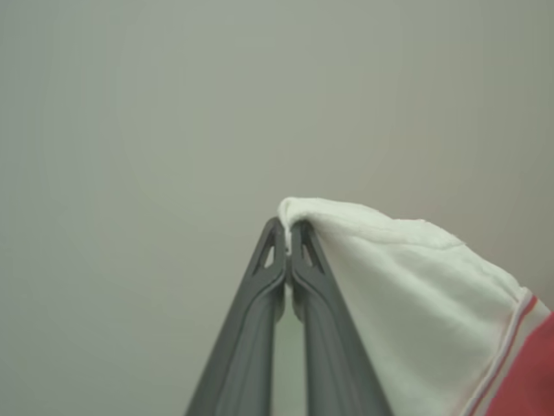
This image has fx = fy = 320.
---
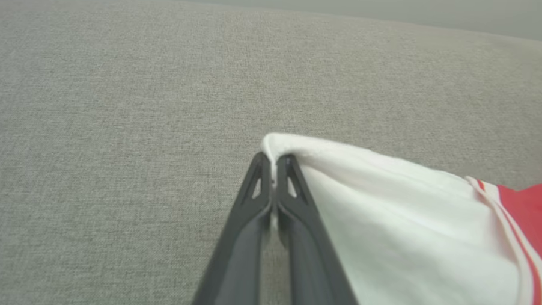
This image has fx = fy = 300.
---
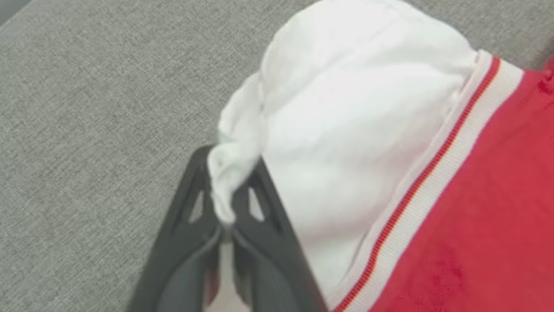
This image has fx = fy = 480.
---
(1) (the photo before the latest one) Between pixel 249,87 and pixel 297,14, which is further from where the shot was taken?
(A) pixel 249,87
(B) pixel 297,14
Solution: B
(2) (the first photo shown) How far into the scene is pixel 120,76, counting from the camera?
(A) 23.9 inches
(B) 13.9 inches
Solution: B
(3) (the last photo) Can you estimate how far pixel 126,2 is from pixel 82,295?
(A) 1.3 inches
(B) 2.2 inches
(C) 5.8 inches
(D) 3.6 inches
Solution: C
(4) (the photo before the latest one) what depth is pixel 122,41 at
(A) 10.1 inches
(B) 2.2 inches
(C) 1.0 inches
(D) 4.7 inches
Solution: A
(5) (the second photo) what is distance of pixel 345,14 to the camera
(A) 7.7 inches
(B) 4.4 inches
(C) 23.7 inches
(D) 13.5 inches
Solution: C
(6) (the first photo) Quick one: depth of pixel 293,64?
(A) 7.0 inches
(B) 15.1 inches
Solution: B
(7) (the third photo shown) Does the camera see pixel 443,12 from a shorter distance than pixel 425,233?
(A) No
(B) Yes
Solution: A
